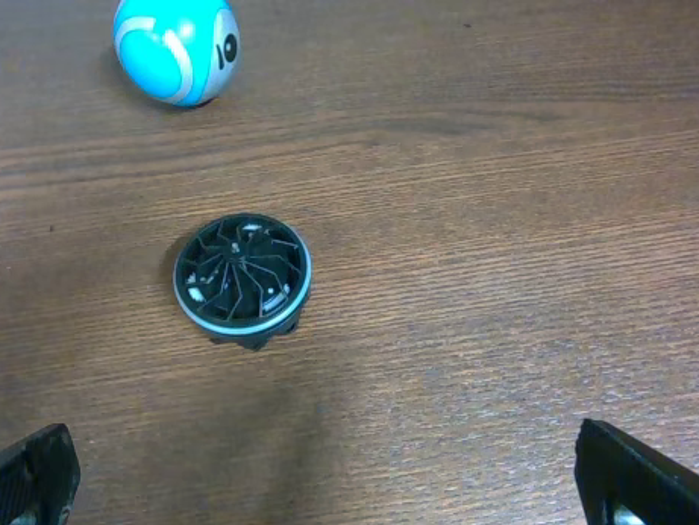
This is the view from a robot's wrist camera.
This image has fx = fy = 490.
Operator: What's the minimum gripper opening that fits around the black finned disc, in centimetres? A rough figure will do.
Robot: 5
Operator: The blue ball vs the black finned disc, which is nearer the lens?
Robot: black finned disc
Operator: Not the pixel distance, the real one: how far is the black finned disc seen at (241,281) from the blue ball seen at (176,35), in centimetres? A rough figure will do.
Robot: 12
